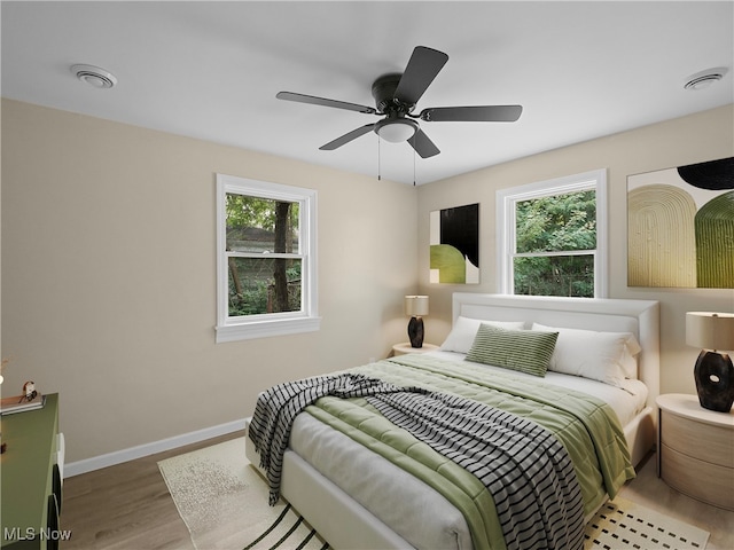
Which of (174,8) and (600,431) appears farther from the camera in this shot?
(600,431)

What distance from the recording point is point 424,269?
190 inches

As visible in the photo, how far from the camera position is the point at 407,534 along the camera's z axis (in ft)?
4.95

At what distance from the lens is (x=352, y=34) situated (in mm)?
1839

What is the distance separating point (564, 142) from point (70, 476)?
470cm

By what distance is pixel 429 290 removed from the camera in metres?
4.78

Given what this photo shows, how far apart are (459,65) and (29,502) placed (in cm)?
268

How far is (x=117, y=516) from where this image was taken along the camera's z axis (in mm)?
2223

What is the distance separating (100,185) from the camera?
2768mm

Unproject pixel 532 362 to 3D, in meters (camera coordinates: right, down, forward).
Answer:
(1.29, 0.68, 2.91)

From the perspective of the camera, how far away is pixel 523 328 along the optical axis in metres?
3.54

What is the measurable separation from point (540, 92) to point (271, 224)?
2.60 metres

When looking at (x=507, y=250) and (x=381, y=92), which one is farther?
(x=507, y=250)

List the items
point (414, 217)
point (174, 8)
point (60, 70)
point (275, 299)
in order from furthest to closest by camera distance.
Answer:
point (414, 217) > point (275, 299) > point (60, 70) > point (174, 8)

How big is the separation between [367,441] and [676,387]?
8.34ft

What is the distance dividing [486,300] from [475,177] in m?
1.40

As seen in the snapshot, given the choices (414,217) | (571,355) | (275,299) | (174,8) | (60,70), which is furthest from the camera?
(414,217)

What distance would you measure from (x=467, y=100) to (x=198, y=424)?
3333 mm

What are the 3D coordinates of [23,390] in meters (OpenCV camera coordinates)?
(-2.17, 0.73, 2.36)

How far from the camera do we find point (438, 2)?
1630 millimetres

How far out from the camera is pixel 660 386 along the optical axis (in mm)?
2926

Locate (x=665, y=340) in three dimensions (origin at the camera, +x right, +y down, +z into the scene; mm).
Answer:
(2311, 510, 2893)

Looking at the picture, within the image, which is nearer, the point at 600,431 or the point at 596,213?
the point at 600,431
